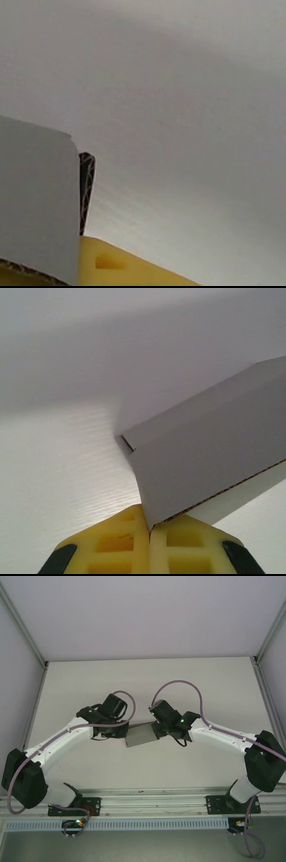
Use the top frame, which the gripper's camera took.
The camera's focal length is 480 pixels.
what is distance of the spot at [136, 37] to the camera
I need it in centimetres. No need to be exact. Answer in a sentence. It's 21 centimeters away.
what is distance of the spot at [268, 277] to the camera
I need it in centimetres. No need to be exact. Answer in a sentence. It's 21 centimeters away.
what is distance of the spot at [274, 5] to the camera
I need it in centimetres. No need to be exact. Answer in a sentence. It's 22 centimeters away.
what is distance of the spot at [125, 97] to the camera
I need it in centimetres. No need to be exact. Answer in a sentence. It's 20 centimeters away.
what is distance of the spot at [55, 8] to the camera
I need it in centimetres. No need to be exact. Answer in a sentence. It's 20 centimeters away.
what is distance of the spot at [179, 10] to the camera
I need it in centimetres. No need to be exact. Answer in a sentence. It's 21 centimeters away.
